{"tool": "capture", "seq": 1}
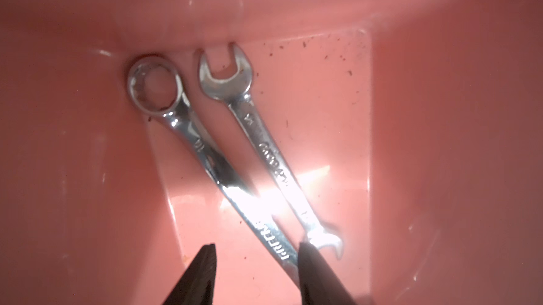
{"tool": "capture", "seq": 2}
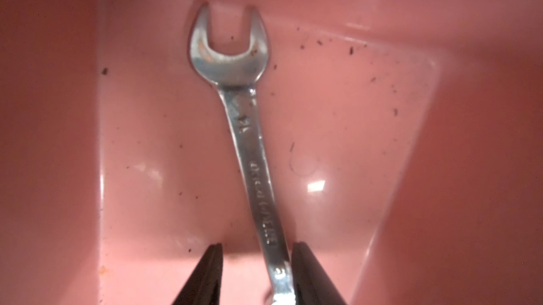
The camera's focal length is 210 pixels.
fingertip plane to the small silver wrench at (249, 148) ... 0.010 m.
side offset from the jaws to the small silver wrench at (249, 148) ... Left: 0.005 m.
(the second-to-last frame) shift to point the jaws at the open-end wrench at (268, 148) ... Right: 0.005 m, up: 0.023 m.
